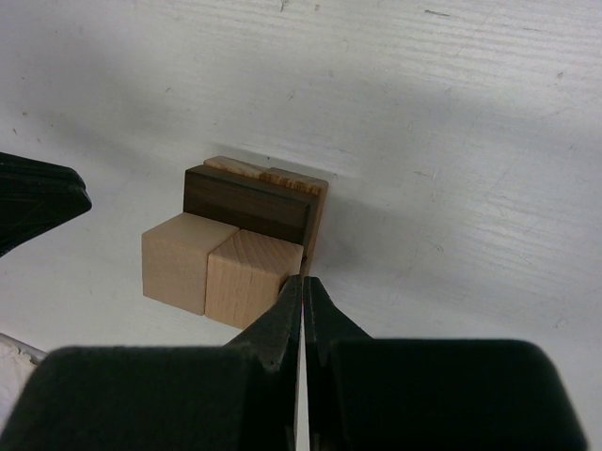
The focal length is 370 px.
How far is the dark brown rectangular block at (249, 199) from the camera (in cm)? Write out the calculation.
Actual size ≈ 2.2 cm
Edge pixels: (241, 228), (255, 180)
Size in the image = sqrt((255 - 241)^2 + (228 - 180)^2) = 50 px
Depth = focal length * actual size / size in the image = 370 * 2.2 / 50 = 16.3 cm
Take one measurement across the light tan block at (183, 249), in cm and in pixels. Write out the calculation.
Actual size ≈ 3.9 cm
Edge pixels: (164, 302), (196, 216)
Size in the image = sqrt((196 - 164)^2 + (302 - 216)^2) = 92 px
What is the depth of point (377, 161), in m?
0.167
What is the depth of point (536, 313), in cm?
16.8
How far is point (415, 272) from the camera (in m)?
0.179
